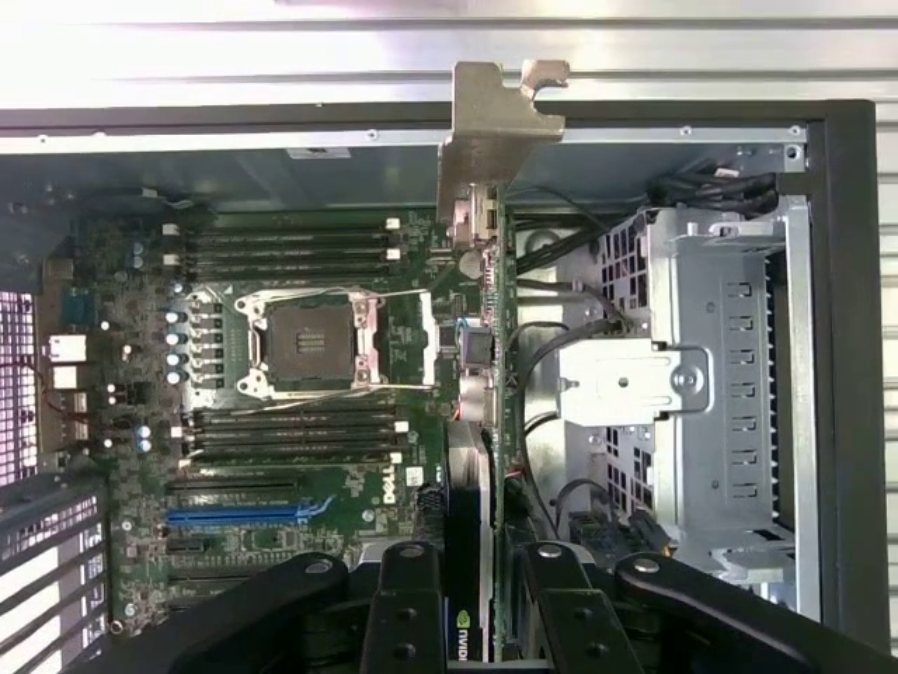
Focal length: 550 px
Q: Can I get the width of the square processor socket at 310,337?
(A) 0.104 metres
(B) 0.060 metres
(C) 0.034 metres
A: B
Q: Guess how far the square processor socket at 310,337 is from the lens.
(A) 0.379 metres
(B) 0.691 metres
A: A
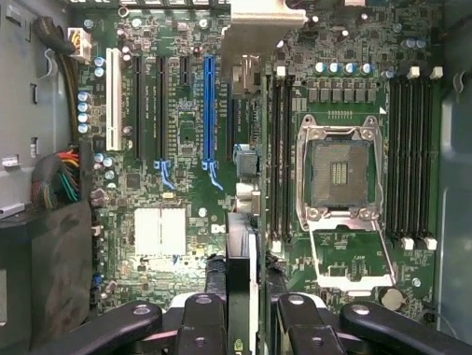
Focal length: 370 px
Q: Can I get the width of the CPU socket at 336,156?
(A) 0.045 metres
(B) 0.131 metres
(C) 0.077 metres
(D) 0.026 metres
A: C
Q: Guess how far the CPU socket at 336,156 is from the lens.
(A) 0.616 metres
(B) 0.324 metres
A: B
